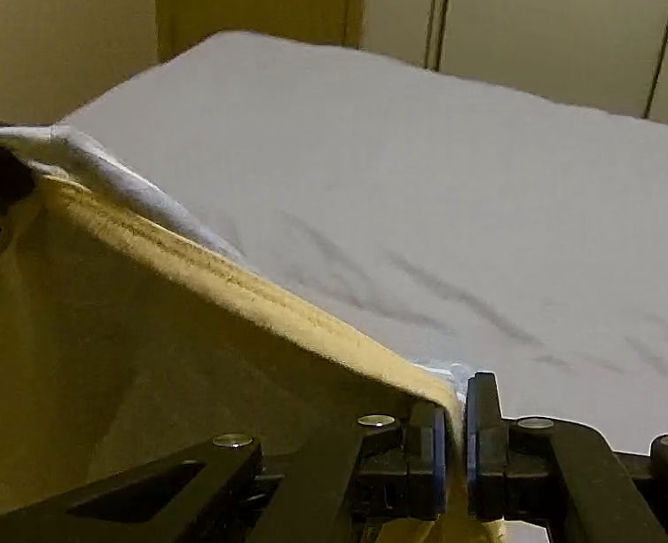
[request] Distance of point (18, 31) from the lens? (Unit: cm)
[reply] 191.2 centimeters
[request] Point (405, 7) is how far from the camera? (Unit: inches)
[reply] 86.7 inches
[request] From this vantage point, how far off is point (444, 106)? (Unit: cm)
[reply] 124.0 centimeters
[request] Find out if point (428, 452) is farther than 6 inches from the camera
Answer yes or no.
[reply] No
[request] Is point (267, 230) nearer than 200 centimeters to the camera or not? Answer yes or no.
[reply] Yes
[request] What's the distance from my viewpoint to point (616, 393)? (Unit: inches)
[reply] 28.0 inches
